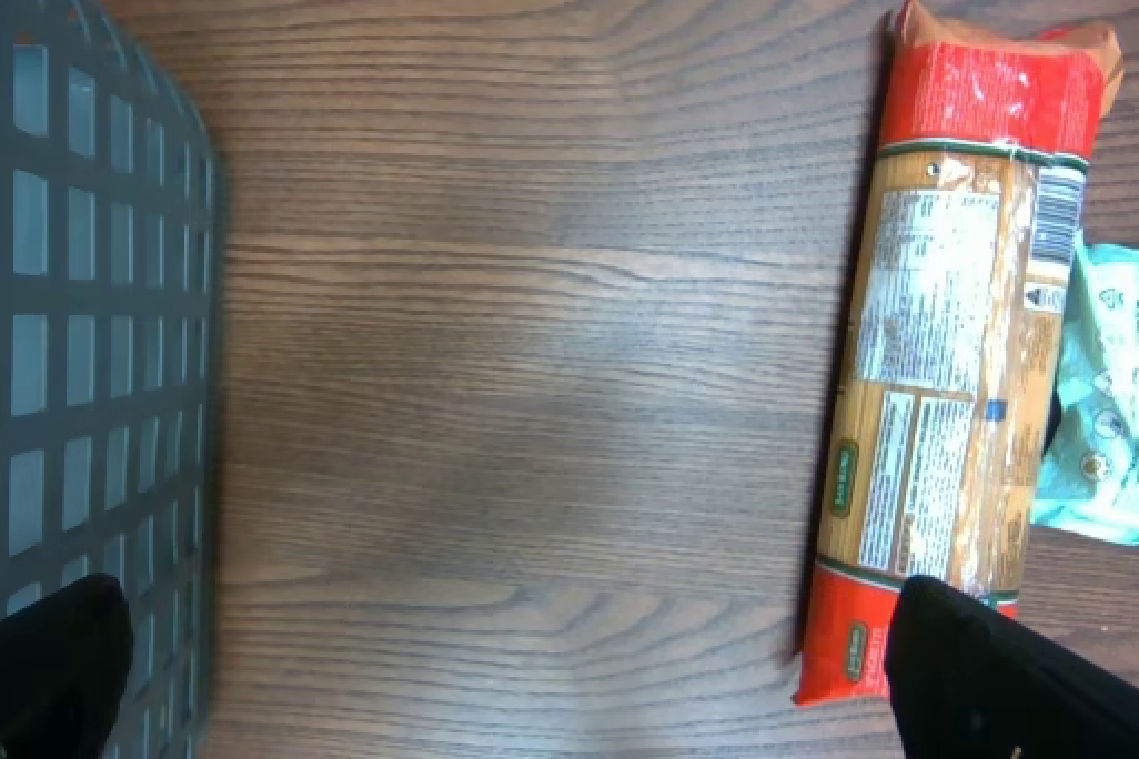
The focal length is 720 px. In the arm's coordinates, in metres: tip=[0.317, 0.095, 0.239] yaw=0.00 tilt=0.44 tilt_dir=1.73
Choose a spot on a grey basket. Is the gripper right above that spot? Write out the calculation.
Grey basket: pixel (1, 223)
Going straight down, the gripper lands at: (534, 423)
Gap right in the image ≈ -0.138 m
Gap up in the image ≈ 0.068 m
Image right, in the arm's axes = (cos(yaw), sin(yaw)) = (cos(0.00), sin(0.00)) = (1.000, 0.000)
Image up, in the arm's axes = (-sin(yaw), cos(yaw)) = (0.000, 1.000)
Move = gap right × image right + gap up × image up = -0.138 × (1.000, 0.000) + 0.068 × (0.000, 1.000) = (-0.138, 0.068) m
Goal = tip + move = (0.317, 0.095) + (-0.138, 0.068) = (0.179, 0.163) m
Length of the move = √((-0.138)² + 0.068²) = 0.154 m
Lined up (within 0.02 m)? 0.154 ≥ 0.02, so no
